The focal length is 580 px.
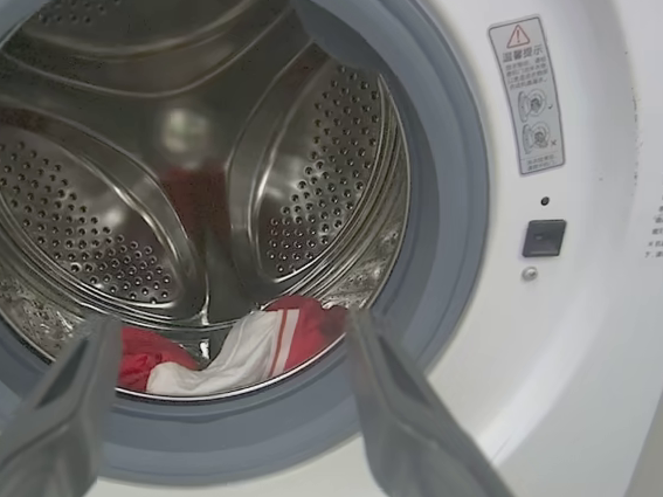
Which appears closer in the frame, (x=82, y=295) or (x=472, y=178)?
(x=472, y=178)

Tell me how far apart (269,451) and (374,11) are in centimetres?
27.6

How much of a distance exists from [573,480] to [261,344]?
0.257 meters

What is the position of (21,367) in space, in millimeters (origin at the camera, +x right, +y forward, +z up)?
(-214, 372, -82)

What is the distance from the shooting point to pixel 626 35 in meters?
0.313

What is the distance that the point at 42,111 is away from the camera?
2.059 ft

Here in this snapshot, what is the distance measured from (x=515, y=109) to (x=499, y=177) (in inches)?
1.47

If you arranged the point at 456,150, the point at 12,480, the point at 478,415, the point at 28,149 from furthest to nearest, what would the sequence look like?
the point at 28,149 > the point at 478,415 > the point at 456,150 > the point at 12,480

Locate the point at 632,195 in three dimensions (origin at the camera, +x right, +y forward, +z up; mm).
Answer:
(164, 349, 28)

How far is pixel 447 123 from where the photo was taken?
0.326 meters

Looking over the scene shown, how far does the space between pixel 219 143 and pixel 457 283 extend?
0.419m

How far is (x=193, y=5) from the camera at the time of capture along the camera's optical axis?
61.9 cm

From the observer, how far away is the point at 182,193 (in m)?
0.707

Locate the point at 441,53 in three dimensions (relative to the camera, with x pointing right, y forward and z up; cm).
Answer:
(5.4, 31.2, 9.8)

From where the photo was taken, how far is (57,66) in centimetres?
61.0

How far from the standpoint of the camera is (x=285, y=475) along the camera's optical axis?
40.1 cm

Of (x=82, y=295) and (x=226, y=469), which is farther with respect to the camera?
(x=82, y=295)

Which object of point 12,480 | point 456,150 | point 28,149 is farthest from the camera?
point 28,149

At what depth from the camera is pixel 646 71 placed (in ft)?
1.055

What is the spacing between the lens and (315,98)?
71.2cm

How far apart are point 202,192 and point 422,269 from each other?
409 millimetres

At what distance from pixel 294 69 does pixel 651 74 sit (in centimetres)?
43.9

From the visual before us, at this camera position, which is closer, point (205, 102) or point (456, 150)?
point (456, 150)
